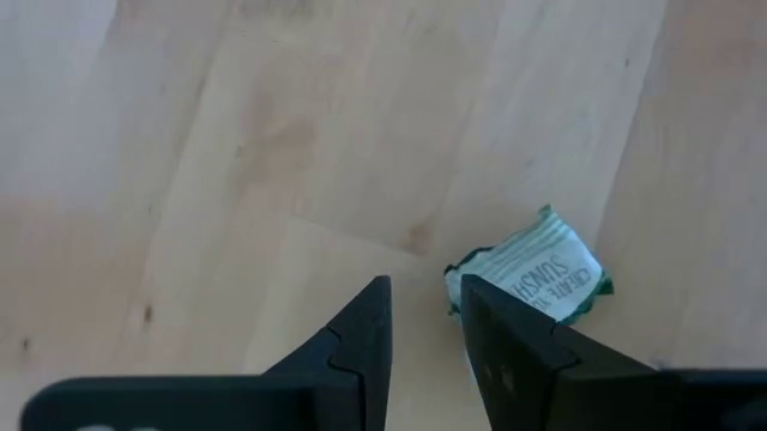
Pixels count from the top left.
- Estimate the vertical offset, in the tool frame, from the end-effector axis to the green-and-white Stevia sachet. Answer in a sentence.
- For the arm to point straight at the green-and-white Stevia sachet, its up/down shift in the gripper's own frame is 0.8 cm up.
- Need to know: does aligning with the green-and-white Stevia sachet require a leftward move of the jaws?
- No.
